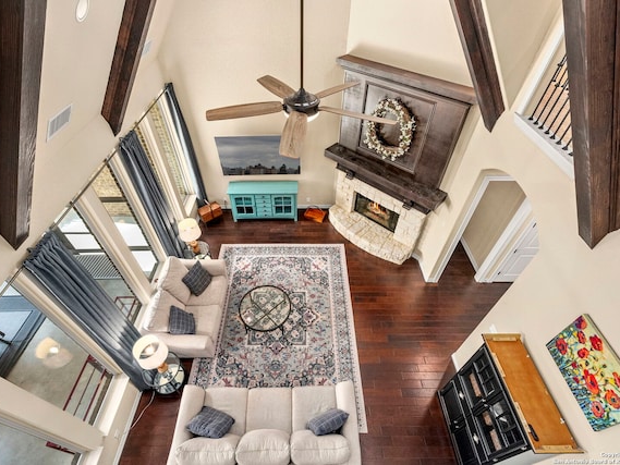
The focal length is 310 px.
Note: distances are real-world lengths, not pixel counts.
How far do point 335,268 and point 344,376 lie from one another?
2047 mm

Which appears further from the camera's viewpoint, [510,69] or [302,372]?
[302,372]

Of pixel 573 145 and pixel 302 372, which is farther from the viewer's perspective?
pixel 302 372

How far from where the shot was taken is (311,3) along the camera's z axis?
4.59 metres

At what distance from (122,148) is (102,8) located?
5.95 feet

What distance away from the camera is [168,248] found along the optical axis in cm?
539

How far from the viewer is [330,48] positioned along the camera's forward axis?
16.5 ft

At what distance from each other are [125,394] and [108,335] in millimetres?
1023

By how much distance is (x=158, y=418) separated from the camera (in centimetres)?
413

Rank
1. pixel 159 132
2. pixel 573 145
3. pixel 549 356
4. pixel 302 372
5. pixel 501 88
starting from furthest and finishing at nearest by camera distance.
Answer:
pixel 159 132
pixel 302 372
pixel 501 88
pixel 549 356
pixel 573 145

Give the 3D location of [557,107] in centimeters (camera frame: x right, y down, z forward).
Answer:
(308, -157, 401)

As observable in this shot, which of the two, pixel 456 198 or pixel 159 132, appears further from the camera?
pixel 159 132

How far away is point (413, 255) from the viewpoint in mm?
6248

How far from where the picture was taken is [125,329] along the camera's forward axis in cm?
389

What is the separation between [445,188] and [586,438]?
343 cm

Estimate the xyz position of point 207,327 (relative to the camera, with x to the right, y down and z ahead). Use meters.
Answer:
(-1.55, 1.43, 4.62)

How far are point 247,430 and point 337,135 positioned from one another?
16.8 ft

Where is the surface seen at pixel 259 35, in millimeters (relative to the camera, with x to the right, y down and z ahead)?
(-809, -3147, 4919)

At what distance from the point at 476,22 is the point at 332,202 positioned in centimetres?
444

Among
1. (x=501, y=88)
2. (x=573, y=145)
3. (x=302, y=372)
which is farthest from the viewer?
(x=302, y=372)

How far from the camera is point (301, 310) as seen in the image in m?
5.37

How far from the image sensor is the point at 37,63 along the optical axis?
178 centimetres

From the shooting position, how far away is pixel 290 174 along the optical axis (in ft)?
22.2
